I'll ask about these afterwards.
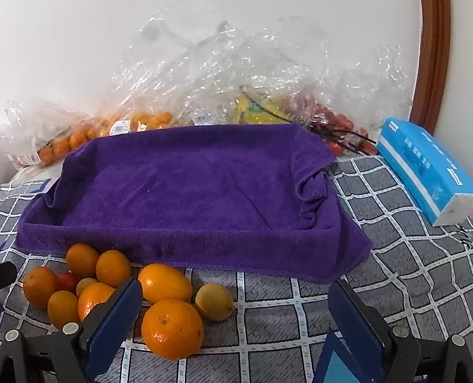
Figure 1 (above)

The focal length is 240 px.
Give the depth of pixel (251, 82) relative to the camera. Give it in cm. 34.8 centimeters
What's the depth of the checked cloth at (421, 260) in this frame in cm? 16.2 centimeters
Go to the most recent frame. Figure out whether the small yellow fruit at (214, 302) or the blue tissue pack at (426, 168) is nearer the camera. The small yellow fruit
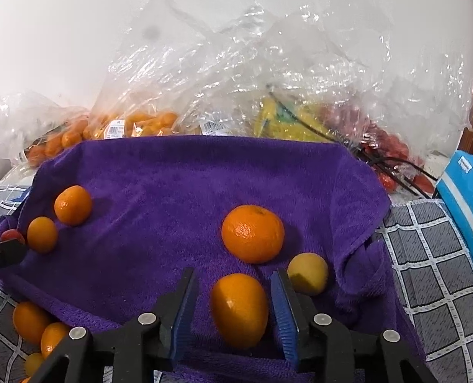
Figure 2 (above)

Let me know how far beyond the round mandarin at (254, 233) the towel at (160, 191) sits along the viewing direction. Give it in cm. 8.3 centimeters
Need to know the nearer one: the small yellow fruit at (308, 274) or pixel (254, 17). The small yellow fruit at (308, 274)
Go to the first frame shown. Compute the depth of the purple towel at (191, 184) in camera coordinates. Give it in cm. 27.7 centimeters
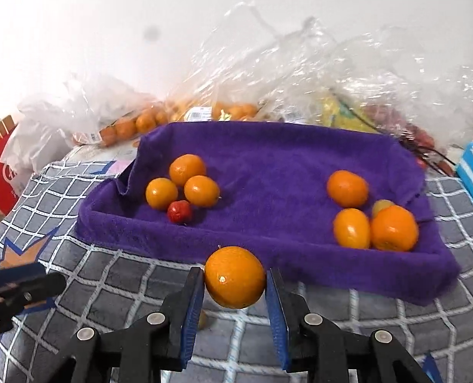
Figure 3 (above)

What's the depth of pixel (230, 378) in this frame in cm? 11.6 centimeters
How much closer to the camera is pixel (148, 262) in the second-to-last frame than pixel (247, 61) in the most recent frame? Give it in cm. 19.8 centimeters
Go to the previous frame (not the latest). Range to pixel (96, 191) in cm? 23.5 centimeters
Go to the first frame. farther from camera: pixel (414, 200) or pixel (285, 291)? Pixel (414, 200)
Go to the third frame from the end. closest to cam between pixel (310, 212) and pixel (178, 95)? Pixel (310, 212)
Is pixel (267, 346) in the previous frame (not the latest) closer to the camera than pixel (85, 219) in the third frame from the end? Yes
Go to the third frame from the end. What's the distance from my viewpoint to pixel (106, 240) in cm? 18.0 centimeters
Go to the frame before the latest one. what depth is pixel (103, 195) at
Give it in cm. 22.7 centimeters
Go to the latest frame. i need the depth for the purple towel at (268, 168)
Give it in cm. 28.7 centimeters
